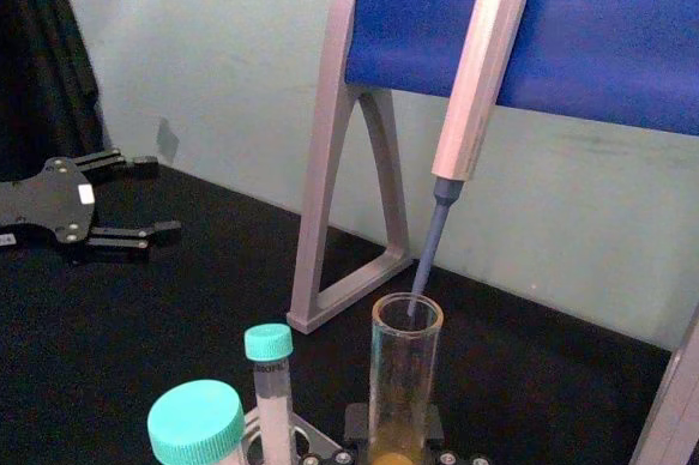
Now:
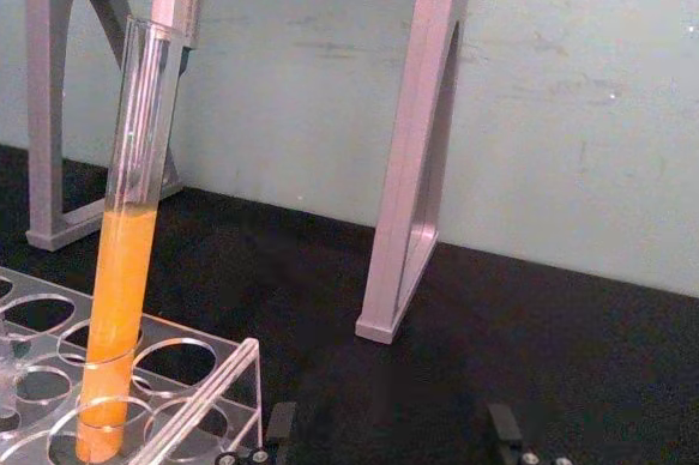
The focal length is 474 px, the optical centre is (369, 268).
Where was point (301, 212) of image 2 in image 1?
[533, 302]
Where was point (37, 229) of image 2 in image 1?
[296, 312]
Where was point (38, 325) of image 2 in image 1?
hidden
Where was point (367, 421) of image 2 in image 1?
out of view
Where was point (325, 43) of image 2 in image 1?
[591, 136]
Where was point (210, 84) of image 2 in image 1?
hidden
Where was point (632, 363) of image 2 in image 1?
out of view
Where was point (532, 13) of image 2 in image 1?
out of view
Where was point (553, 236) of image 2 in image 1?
out of view
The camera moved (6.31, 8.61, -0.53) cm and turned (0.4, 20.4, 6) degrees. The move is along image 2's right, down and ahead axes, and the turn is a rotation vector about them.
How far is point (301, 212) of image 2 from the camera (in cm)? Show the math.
In image 1: (533, 302)
Lens distortion: small
With the camera's turn undone = (533, 302) rotated by (-0.4, -20.4, -6) degrees = (361, 296)
Shift in y = 296 - 212 = 84 px
Pixels from centre = 296 - 268 = 28 px
Depth = (focal length * move down - pixels from centre * move ahead) / shift = (474 * 8.61 - 28 * (-0.53)) / 84 = (4081.14 - (-14.84)) / 84 = 4095.98 / 84 = 48.8 cm
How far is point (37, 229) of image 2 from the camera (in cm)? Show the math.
In image 1: (296, 312)
Lens distortion: small
With the camera's turn undone = (296, 312) rotated by (-0.4, -20.4, -6) degrees = (111, 339)
Shift in y = 339 - 229 = 110 px
Pixels from centre = 339 - 268 = 71 px
Depth = (focal length * move down - pixels from centre * move ahead) / shift = (474 * 8.61 - 71 * (-0.53)) / 110 = (4081.14 - (-37.63)) / 110 = 4118.77 / 110 = 37.4 cm
